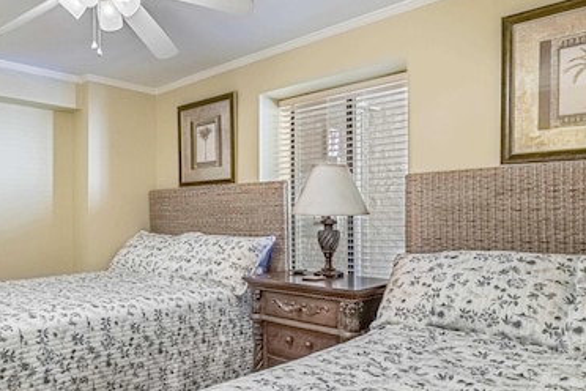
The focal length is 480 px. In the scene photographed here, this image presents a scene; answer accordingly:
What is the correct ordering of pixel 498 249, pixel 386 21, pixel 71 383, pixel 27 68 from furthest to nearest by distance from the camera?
pixel 27 68, pixel 386 21, pixel 498 249, pixel 71 383

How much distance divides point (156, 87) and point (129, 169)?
2.53 ft

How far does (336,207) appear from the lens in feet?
8.53

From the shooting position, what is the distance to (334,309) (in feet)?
7.79

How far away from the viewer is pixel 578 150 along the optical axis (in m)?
2.21

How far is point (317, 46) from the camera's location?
3146mm

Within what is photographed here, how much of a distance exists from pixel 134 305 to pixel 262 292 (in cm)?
73

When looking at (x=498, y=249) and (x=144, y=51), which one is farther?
(x=144, y=51)

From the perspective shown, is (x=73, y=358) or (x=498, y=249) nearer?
(x=73, y=358)

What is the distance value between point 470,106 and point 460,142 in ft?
0.59

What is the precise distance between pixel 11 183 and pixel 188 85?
5.26 feet

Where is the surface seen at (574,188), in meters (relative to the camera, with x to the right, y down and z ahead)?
(1.18, -0.02, 2.16)

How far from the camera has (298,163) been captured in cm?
346

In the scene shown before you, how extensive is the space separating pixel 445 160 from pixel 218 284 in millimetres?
1460

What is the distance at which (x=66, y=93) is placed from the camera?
3.77m

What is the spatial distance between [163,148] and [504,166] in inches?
111

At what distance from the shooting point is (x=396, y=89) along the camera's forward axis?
2.97 metres

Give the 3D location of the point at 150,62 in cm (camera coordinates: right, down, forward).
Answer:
(-107, -98, 353)

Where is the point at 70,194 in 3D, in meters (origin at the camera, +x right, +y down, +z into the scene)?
(-1.90, 0.00, 3.93)

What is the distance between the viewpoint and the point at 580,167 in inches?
84.9

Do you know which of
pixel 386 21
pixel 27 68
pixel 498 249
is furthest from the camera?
pixel 27 68

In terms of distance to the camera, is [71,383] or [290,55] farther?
[290,55]

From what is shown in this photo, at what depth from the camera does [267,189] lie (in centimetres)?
333
